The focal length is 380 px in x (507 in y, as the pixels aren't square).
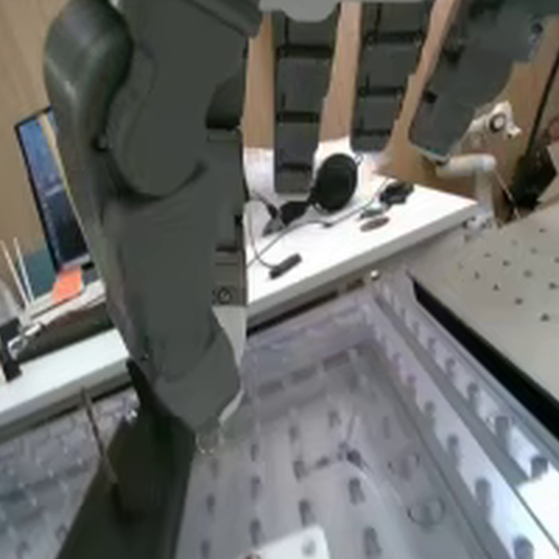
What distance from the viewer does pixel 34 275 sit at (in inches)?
94.41

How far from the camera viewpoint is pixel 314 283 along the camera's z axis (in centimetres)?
64.0

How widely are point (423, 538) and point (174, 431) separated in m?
0.167

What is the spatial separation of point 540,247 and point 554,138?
9.723ft

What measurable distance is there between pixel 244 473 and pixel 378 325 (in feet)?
0.449

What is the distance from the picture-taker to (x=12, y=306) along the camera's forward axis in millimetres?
1119

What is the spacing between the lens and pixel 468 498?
0.155 meters

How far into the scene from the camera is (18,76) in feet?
8.218

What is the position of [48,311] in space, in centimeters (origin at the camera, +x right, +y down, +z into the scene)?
(-73.8, 7.8, 123.1)

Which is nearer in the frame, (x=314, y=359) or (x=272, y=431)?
(x=272, y=431)

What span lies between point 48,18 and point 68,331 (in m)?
2.312

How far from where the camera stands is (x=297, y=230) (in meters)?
0.905

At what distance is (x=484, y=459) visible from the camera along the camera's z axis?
6.58 inches

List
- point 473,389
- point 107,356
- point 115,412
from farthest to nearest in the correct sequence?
point 107,356 > point 115,412 > point 473,389

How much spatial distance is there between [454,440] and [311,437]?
0.077 m

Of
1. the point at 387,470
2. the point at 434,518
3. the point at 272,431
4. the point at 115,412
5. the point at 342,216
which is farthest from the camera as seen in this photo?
the point at 342,216

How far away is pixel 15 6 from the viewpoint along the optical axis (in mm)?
2423

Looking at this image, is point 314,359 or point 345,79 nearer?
point 314,359

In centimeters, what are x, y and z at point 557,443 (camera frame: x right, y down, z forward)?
(11.9, 5.3, 16.1)

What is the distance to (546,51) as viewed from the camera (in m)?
2.486

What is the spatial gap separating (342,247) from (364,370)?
45.4 centimetres

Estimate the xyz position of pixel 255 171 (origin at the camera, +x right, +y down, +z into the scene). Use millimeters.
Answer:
(-62, -214, 1014)

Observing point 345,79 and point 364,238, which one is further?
point 345,79
